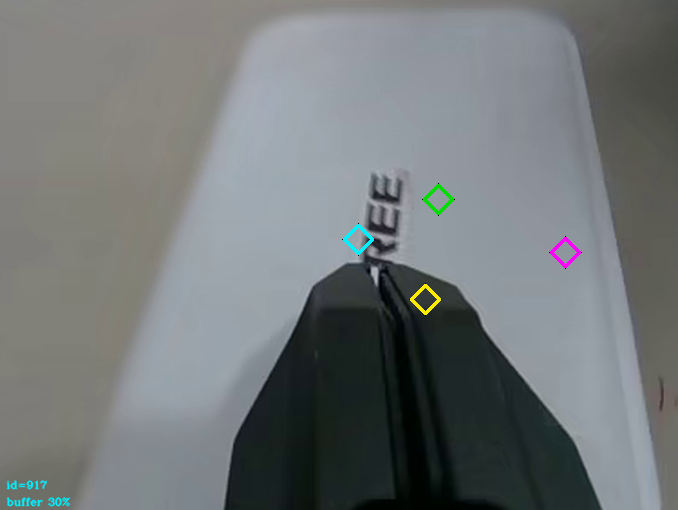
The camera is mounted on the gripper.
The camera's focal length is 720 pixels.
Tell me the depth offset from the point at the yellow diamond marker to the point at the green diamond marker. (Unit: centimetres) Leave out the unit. 4.7
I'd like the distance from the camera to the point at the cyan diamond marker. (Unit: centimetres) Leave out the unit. 12.1
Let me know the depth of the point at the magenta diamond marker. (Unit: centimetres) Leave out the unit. 12.0
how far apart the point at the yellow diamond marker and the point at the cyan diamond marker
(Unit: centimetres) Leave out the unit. 4.3
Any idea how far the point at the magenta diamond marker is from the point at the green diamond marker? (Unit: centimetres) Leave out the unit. 2.3
